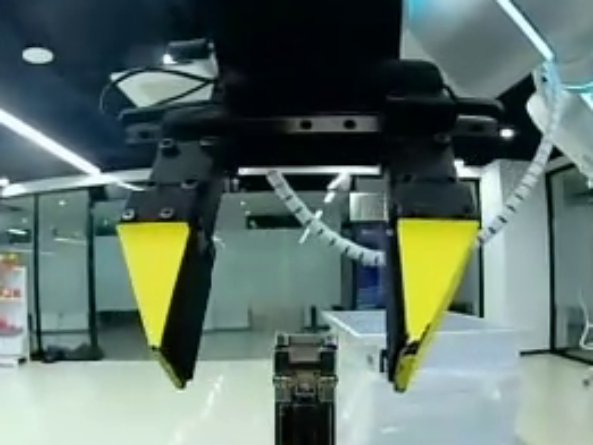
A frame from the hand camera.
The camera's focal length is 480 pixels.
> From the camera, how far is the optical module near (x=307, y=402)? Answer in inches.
Roughly 4.1 inches from the viewpoint.
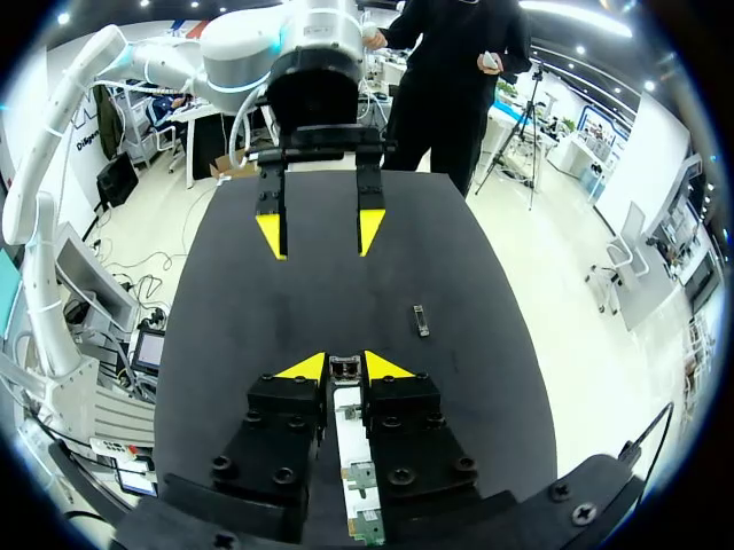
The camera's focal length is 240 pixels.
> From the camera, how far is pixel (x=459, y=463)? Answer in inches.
Roughly 2.0 inches from the viewpoint.
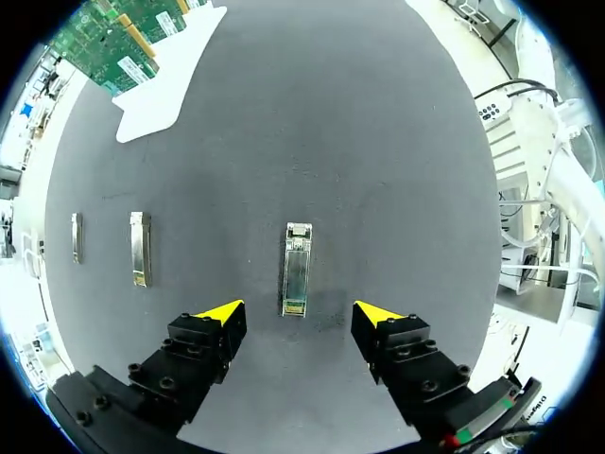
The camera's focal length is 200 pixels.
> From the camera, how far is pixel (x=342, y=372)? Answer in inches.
Roughly 4.6 inches from the viewpoint.
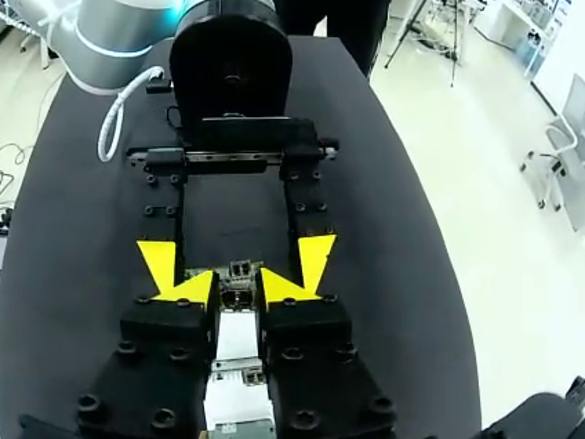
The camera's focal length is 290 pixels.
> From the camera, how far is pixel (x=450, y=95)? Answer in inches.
Roughly 77.2 inches from the viewpoint.
